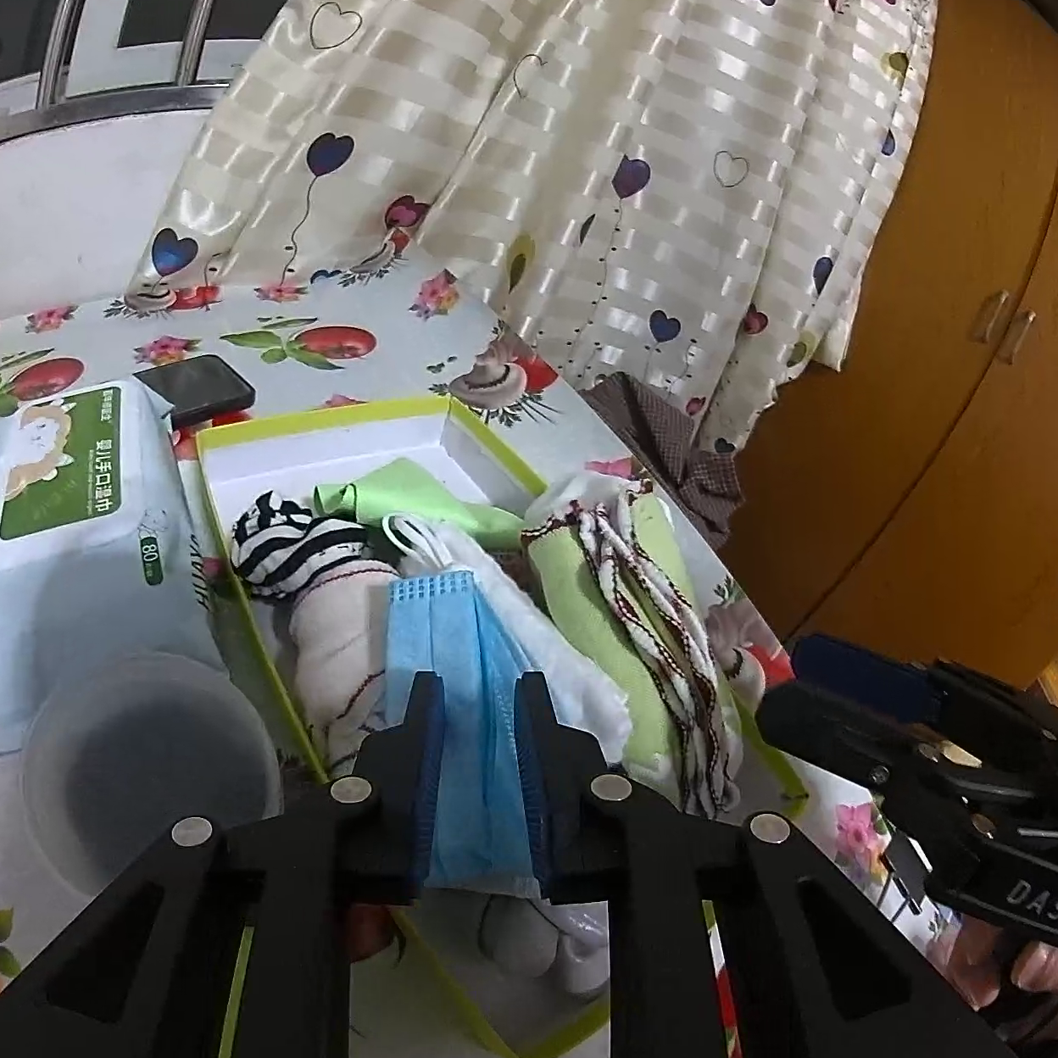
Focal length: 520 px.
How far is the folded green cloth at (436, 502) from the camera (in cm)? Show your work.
True span ~ 7.2 cm
Opposite edges: (343, 484), (523, 520)
Span in pixels = sqrt((523 - 343)**2 + (520 - 484)**2) = 184 px
Distance = focal length * true span / span in pixels = 520 * 7.2 / 184 = 20.3 cm
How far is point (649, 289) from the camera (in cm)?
63.2
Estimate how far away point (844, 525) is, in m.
0.74
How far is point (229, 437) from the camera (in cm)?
23.2
